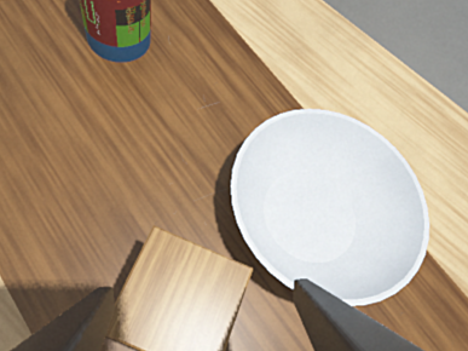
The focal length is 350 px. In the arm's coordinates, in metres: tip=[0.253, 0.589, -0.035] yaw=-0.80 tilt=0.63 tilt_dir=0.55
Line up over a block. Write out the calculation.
Block: pixel (180, 303)
Where the gripper would land, going straight down: (191, 304)
Gap right in the image ~ -0.005 m
Gap up in the image ~ 0.001 m
Image right, in the arm's axes = (cos(yaw), sin(yaw)) = (cos(-0.80), sin(-0.80)) = (0.697, -0.717)
Image up, in the arm's axes = (-sin(yaw), cos(yaw)) = (0.717, 0.697)
Move = gap right * image right + gap up * image up = -0.005 * (0.697, -0.717) + 0.001 * (0.717, 0.697) = (-0.003, 0.004) m
New position = tip + move = (0.253, 0.589) + (-0.003, 0.004) = (0.250, 0.593) m
Distance to move = sqrt((-0.003)**2 + 0.004**2) = 0.005 m
Lined up to begin with (within 0.02 m)? 0.005 < 0.02, so yes
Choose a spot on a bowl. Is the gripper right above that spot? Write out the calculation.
Bowl: pixel (330, 205)
Where the gripper would land, going straight down: (191, 304)
Gap right in the image ~ 0.103 m
Gap up in the image ~ 0.067 m
Image right, in the arm's axes = (cos(yaw), sin(yaw)) = (cos(-0.80), sin(-0.80)) = (0.697, -0.717)
Image up, in the arm's axes = (-sin(yaw), cos(yaw)) = (0.717, 0.697)
Move = gap right * image right + gap up * image up = 0.103 * (0.697, -0.717) + 0.067 * (0.717, 0.697) = (0.120, -0.027) m
New position = tip + move = (0.253, 0.589) + (0.120, -0.027) = (0.373, 0.562) m
Distance to move = sqrt(0.120**2 + (-0.027)**2) = 0.123 m
Lined up (within 0.02 m)? 0.123 >= 0.02, so no
